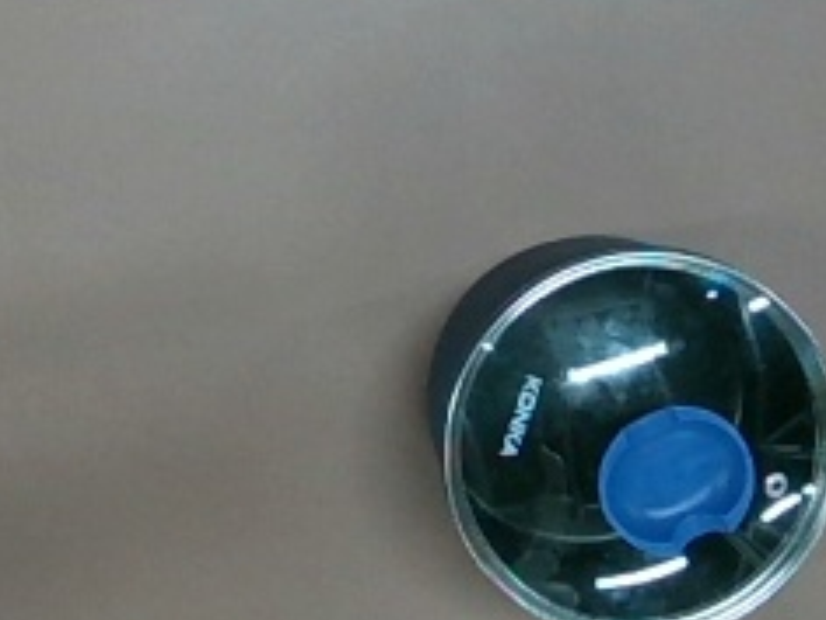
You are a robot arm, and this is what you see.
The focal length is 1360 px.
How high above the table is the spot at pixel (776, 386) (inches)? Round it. 3 inches
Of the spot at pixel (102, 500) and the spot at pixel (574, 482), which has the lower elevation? the spot at pixel (102, 500)
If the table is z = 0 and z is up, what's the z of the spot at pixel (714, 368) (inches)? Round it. 4 inches
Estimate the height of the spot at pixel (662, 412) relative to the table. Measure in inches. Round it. 5 inches
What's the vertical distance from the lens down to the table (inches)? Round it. 26 inches
